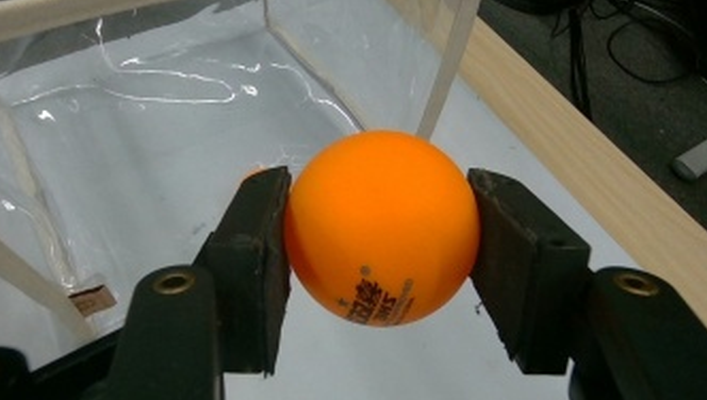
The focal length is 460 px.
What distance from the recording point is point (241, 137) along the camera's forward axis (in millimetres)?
360

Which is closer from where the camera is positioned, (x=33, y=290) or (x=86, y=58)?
(x=33, y=290)

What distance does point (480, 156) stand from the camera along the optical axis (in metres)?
0.382

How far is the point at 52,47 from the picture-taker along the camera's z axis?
1.181 ft

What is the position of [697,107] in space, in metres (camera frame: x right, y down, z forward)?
(1.010, -0.273, 1.368)

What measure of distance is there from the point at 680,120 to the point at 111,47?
1.490m

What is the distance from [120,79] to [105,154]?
0.073 m

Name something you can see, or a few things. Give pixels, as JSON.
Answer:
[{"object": "orange ball", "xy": [382, 226]}, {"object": "clear bag", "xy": [156, 105]}]

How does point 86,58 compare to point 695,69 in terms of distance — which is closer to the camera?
point 86,58

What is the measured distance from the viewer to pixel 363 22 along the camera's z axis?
17.49 inches

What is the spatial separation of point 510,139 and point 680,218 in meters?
0.160

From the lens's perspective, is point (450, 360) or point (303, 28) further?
point (303, 28)

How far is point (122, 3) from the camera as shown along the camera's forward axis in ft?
0.419

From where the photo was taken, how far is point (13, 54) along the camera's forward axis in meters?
0.342

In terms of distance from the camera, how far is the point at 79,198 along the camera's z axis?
0.319 meters

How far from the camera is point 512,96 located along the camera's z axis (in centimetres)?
44.8

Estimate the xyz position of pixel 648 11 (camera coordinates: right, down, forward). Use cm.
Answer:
(100.7, -64.4, 157.0)

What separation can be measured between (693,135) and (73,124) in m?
1.523
